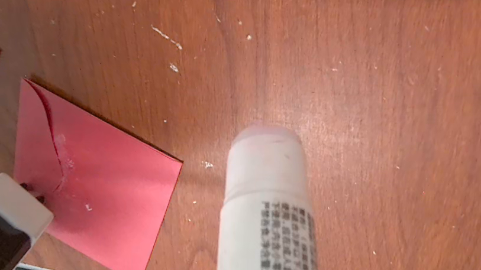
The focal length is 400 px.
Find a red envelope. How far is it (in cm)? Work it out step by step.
Pixel: (101, 178)
Opposite edges: (16, 146), (161, 223)
Apparent size = sqrt((161 - 16)**2 + (223 - 146)**2) = 164 px
Real size ~ 10.5 cm
Depth = focal length * real size / apparent size = 400 * 10.5 / 164 = 25.6 cm
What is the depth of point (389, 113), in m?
0.190
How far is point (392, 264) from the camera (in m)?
0.223
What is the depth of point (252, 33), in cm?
19.3
